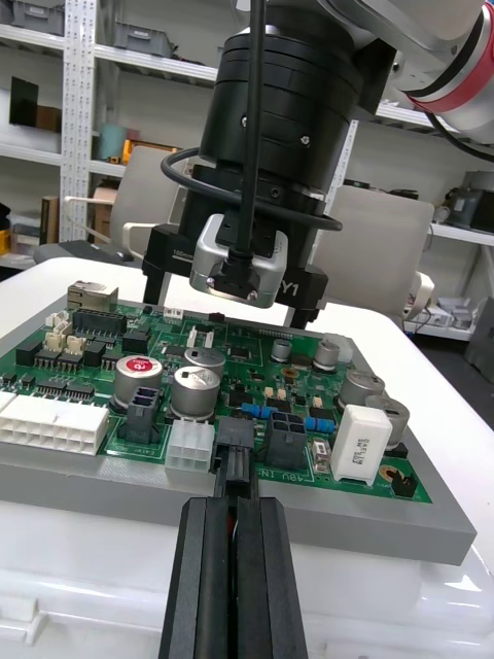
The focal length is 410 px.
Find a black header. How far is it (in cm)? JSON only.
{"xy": [232, 432], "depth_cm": 13.5}
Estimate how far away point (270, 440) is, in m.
0.139
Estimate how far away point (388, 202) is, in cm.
169.7
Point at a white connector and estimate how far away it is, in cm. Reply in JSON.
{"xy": [187, 451], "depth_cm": 12.9}
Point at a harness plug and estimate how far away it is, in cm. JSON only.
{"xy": [234, 467], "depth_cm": 12.2}
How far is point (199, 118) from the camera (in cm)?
249.4
